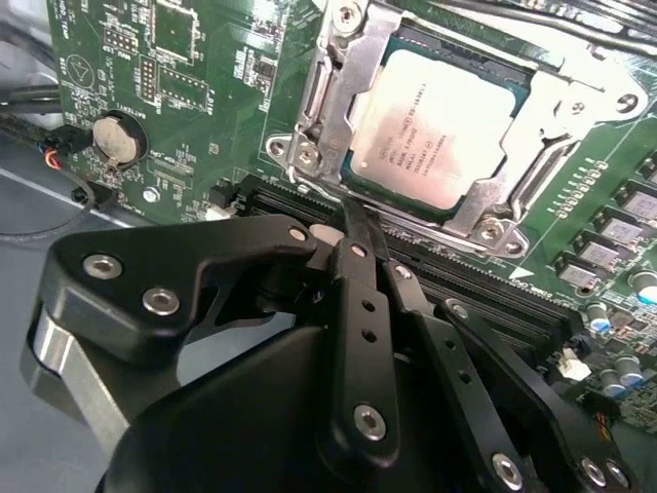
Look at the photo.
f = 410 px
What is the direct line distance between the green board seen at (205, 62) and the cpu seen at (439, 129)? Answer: Going straight from the green board seen at (205, 62) to the cpu seen at (439, 129) covers 8.5 cm.
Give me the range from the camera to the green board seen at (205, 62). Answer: The camera is separated from the green board seen at (205, 62) by 14.2 cm.
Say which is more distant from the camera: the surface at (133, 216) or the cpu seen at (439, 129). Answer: Out of the surface at (133, 216) and the cpu seen at (439, 129), the one further from the camera is the surface at (133, 216).
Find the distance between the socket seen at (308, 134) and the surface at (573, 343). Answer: From the socket seen at (308, 134) to the surface at (573, 343) it is 12.4 cm.
